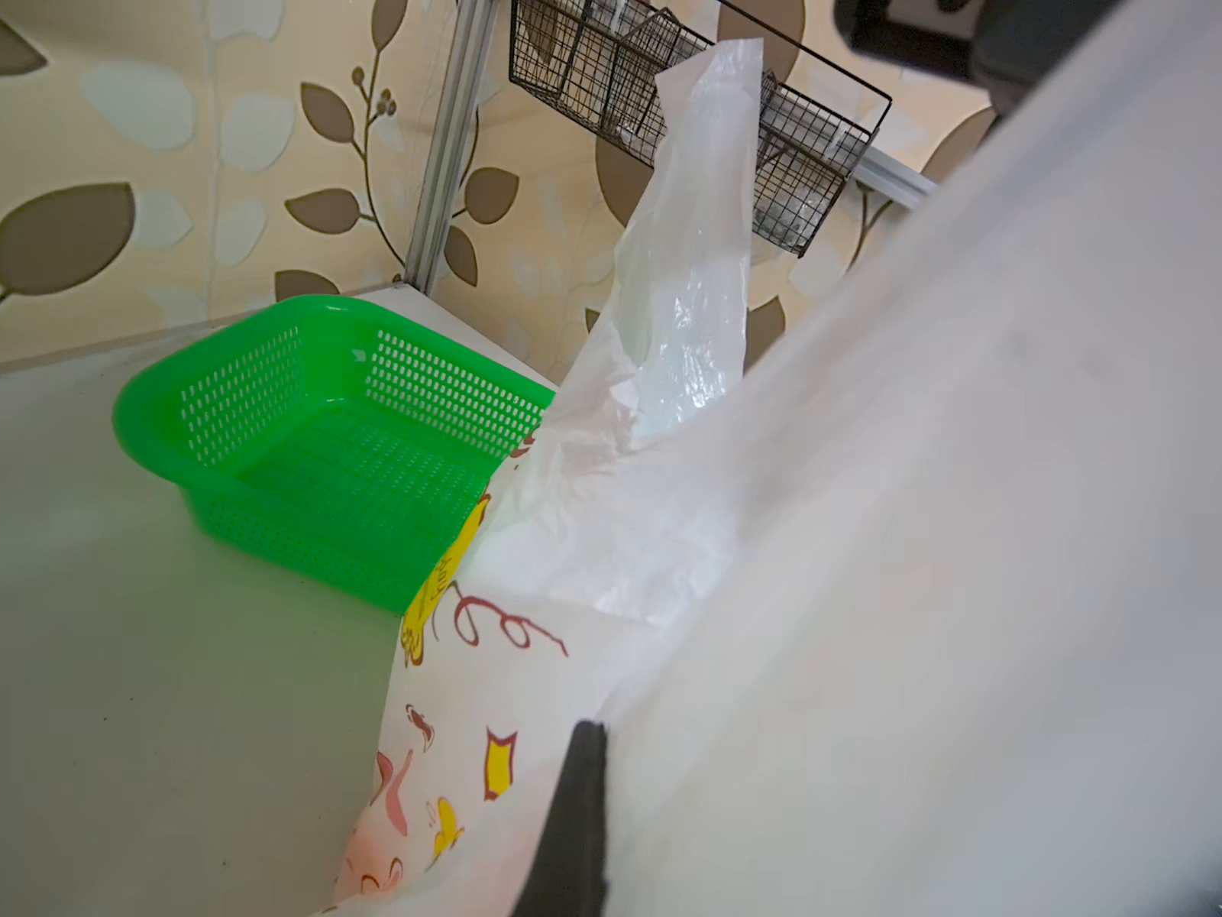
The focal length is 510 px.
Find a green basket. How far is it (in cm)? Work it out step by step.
Position in the image: (333, 428)
Opposite edges: (258, 554), (380, 306)
Size in pixels = sqrt((380 - 258)**2 + (554 - 306)**2) = 276 px
Physical size ~ 24.5 cm
Depth = focal length * physical size / size in pixels = 510 * 24.5 / 276 = 45.3 cm
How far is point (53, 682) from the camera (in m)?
0.279
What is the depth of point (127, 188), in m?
0.429
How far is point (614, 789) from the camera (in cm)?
7.5
